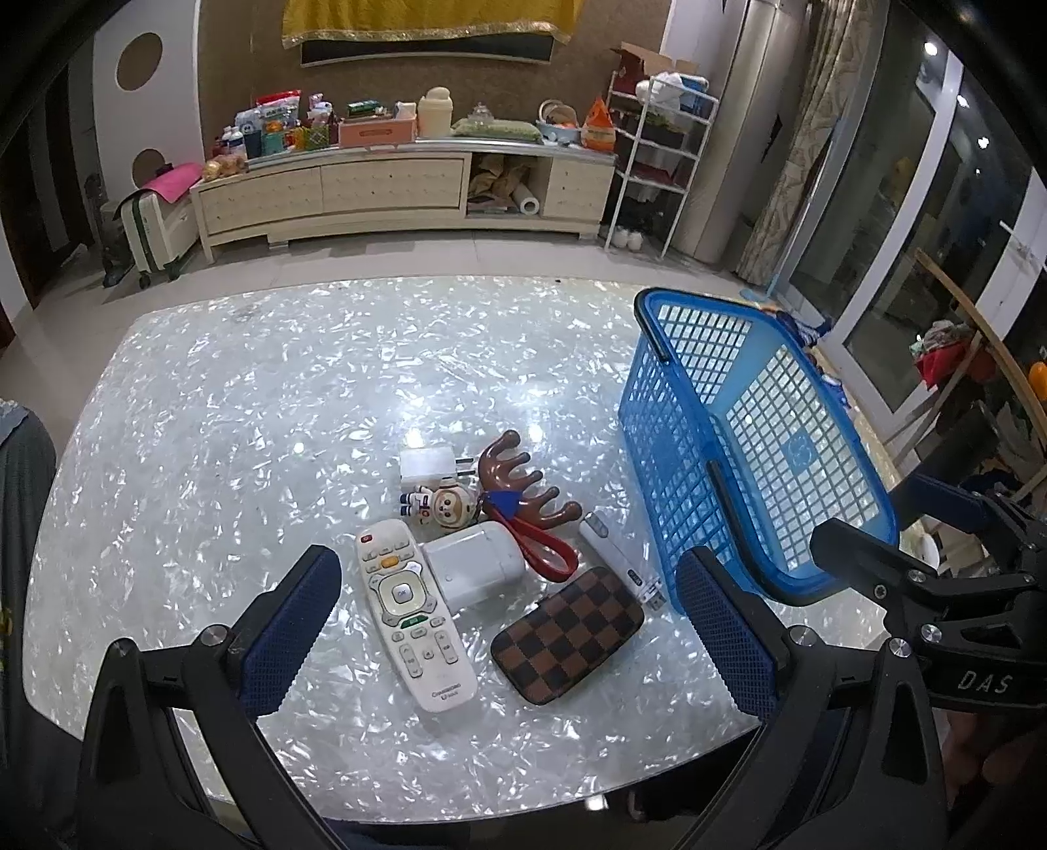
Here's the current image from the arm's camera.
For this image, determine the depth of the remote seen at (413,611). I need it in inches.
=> About 9.8 in from the camera.
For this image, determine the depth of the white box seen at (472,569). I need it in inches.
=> About 10.7 in from the camera.
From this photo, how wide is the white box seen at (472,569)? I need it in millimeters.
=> Looks like 63 mm.
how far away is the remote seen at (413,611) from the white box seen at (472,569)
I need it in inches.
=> Somewhere around 2.0 in.
